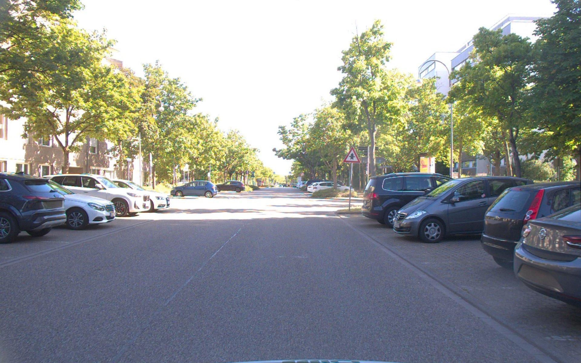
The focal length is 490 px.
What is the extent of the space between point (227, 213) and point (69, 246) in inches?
456

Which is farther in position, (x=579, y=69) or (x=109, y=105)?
(x=109, y=105)

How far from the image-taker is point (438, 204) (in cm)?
1234

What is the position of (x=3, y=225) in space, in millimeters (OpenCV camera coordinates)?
(-6778, 1038, 11349)

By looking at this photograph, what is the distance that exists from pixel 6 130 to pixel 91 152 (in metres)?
13.6

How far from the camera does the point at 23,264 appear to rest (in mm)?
9095

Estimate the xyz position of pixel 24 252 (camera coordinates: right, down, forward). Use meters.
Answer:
(-5.76, 1.49, 10.39)

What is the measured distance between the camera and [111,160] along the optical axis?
140ft

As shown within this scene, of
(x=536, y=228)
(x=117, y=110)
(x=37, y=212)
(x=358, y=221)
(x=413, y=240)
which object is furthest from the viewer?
(x=117, y=110)

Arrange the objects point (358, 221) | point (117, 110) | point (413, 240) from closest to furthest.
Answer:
point (413, 240), point (358, 221), point (117, 110)

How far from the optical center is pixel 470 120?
102 feet

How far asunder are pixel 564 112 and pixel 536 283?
14949mm

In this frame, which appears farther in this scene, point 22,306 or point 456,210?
point 456,210

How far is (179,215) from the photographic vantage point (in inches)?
861

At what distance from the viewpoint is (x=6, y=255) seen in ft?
32.9

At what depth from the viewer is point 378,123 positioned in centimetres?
2499

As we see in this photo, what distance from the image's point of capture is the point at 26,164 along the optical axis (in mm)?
33390

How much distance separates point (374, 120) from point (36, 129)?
62.7ft

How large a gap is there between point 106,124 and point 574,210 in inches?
947

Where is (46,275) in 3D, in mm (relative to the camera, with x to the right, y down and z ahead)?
(-4055, 1501, 7952)

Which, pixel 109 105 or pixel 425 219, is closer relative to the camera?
pixel 425 219

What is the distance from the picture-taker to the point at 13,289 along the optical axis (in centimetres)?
692

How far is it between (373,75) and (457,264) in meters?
17.6
